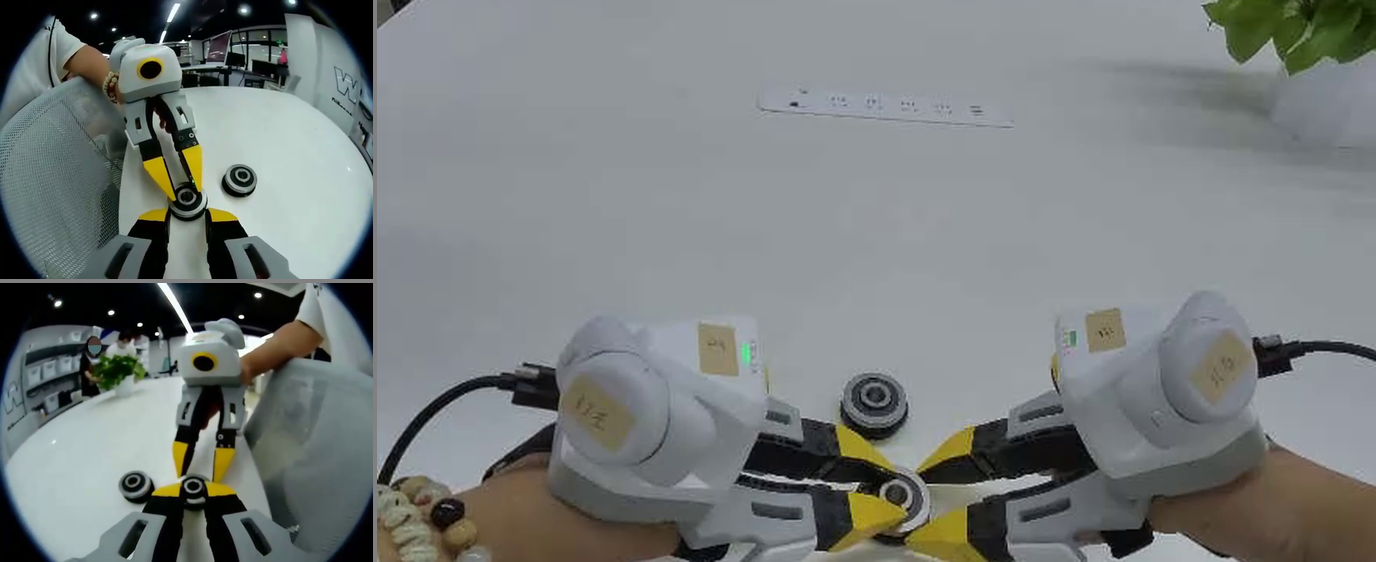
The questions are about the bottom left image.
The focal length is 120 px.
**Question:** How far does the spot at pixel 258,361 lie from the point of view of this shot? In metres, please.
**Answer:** Roughly 0.187 metres.

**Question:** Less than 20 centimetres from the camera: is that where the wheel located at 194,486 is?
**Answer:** yes

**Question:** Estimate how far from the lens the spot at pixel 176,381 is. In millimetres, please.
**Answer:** Roughly 1164 millimetres from the viewpoint.

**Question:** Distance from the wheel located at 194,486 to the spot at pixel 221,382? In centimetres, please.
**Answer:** Somewhere around 12.2 centimetres.

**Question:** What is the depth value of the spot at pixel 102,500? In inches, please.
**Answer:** Its depth is about 4.4 inches.

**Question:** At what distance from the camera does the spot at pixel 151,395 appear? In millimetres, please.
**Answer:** About 645 millimetres from the camera.

